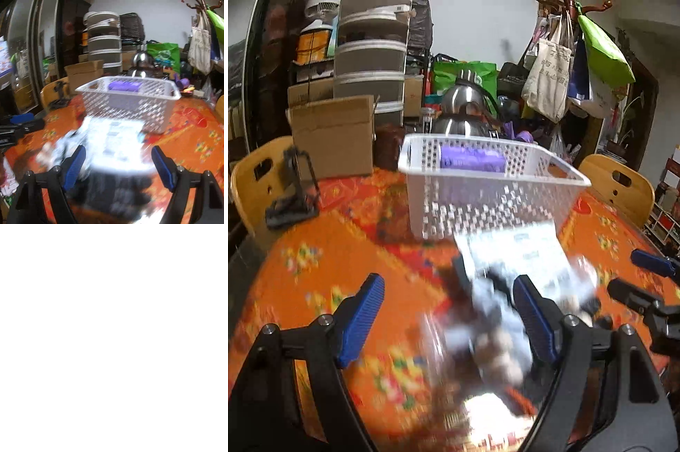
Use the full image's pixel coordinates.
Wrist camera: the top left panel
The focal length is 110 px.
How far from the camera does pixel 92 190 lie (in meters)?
0.15

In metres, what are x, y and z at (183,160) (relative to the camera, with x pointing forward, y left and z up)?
(0.193, -0.172, -0.115)

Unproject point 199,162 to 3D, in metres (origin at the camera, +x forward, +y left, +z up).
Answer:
(0.171, -0.215, -0.123)

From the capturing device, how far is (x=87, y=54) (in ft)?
3.61

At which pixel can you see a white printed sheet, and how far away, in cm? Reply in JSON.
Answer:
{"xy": [118, 135], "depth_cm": 22.5}

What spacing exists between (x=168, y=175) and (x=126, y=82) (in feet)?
1.19

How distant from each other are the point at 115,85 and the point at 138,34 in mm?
919

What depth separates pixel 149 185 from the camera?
15.0cm

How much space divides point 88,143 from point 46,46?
108.71 inches

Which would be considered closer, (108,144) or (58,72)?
(108,144)

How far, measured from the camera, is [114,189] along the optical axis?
15.1cm

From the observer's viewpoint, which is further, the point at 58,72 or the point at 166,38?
the point at 166,38

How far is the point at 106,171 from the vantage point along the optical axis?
0.18 m

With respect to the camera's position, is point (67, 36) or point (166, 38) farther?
point (166, 38)

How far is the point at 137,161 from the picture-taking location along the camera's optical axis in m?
0.18

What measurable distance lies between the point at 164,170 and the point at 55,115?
0.48 meters

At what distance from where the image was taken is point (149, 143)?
0.26 meters

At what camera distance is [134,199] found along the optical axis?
0.13 m
